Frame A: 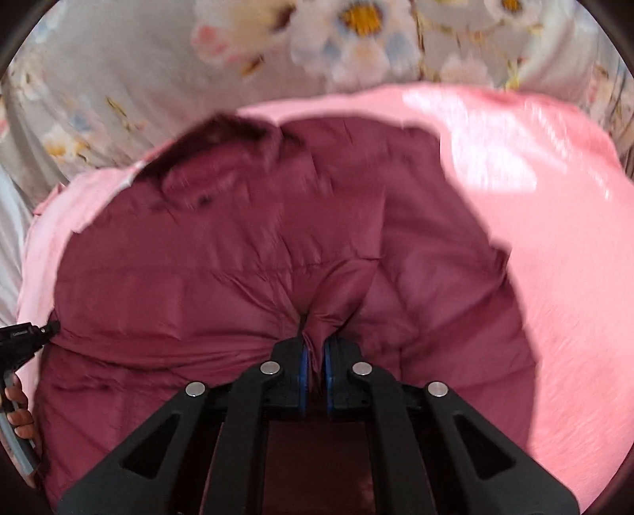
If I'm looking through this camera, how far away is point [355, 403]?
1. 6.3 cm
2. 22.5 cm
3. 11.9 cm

1

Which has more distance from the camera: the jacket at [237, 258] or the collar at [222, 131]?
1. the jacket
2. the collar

2

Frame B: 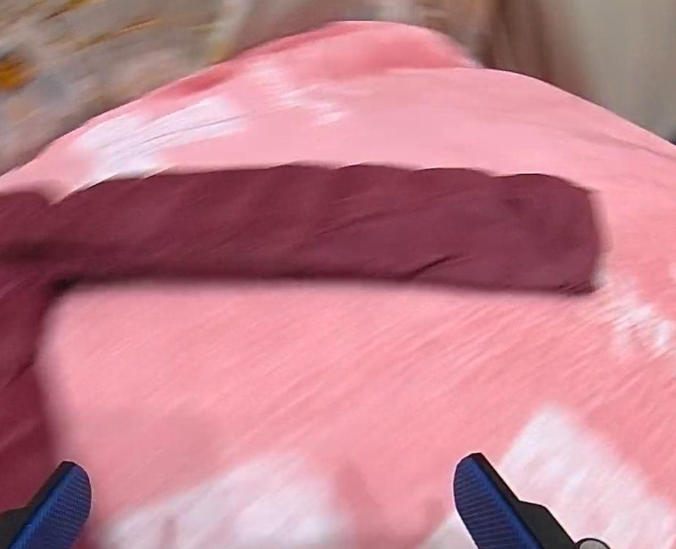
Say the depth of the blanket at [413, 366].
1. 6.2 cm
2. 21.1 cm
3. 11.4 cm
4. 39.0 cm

2

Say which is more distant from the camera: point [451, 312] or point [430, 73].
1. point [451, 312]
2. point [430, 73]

2

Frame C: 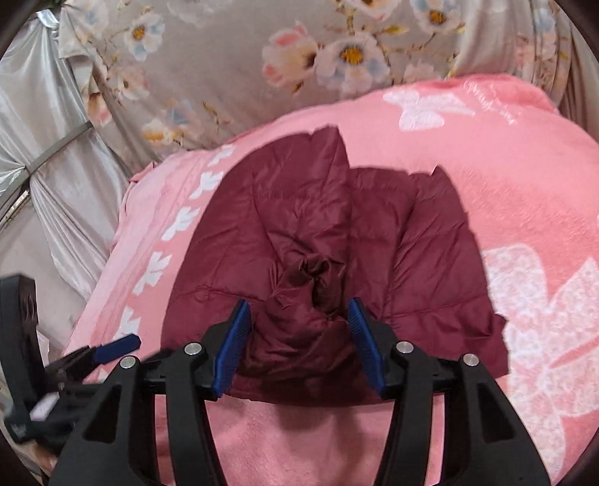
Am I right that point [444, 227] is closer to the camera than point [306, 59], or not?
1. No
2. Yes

2

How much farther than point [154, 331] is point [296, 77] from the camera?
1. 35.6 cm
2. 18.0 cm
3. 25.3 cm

3

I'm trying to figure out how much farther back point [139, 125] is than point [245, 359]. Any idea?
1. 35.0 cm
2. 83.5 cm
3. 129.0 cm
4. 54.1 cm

4

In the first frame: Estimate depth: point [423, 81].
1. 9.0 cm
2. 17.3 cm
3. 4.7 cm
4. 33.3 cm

4

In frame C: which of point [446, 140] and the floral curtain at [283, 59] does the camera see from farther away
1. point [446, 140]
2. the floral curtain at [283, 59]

2

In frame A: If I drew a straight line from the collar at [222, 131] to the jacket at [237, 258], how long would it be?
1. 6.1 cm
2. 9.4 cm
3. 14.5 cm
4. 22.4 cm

4

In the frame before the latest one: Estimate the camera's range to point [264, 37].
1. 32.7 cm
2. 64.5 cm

2

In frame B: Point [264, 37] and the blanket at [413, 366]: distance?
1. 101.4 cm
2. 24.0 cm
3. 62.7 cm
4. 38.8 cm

3

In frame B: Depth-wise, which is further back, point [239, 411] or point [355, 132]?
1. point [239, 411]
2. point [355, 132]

2

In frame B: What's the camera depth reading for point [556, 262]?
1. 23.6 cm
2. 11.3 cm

1

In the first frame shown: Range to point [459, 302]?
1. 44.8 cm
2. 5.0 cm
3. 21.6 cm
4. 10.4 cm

4

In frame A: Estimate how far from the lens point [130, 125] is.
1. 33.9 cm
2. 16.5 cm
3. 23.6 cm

1

